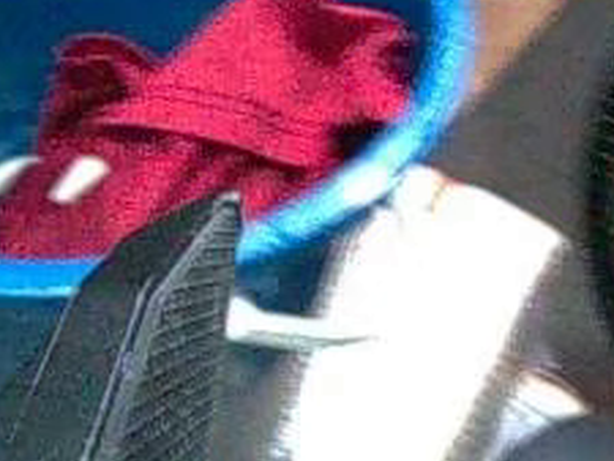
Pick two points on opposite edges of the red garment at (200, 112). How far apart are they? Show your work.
Physical size ≈ 18.6 cm
Opposite edges: (17, 183), (407, 34)
Size in pixels = √((407 − 17)² + (183 − 34)²) = 417 px
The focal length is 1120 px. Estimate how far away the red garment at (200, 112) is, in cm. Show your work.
Distance = focal length × physical size ÷ size in pixels = 1120 × 18.6 ÷ 417 = 50.0 cm
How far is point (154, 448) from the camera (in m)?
0.085
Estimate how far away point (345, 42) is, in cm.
50.5
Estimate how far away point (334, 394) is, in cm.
67.1
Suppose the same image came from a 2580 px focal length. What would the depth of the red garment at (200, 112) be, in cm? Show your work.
Distance = focal length × physical size ÷ size in pixels = 2580 × 18.6 ÷ 417 = 115.1 cm
